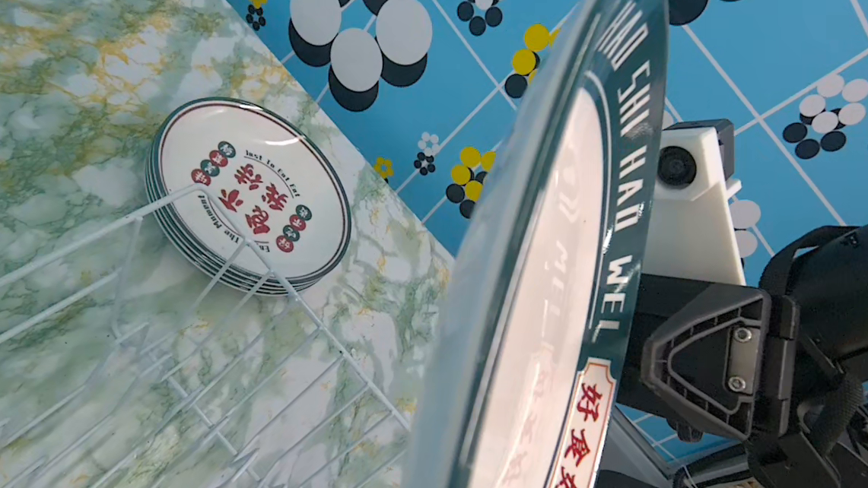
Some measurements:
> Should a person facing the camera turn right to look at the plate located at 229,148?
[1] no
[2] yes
[2] yes
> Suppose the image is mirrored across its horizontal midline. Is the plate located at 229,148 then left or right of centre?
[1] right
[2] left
[2] left
